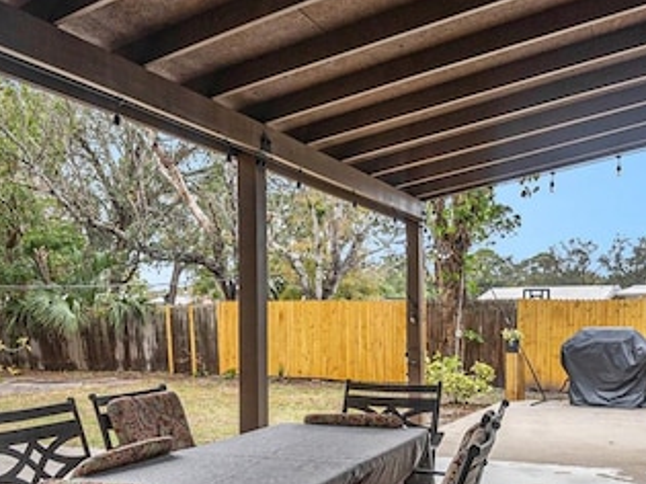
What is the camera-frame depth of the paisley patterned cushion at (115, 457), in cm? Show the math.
Edge pixels: (68, 473), (174, 442)
Real span across the line of sight: about 41.0 cm
Span in pixels = sqrt((174 - 68)^2 + (473 - 442)^2) = 110 px
Focal length: about 720 px
Distance = focal length * real span / span in pixels = 720 * 41.0 / 110 = 268.4 cm
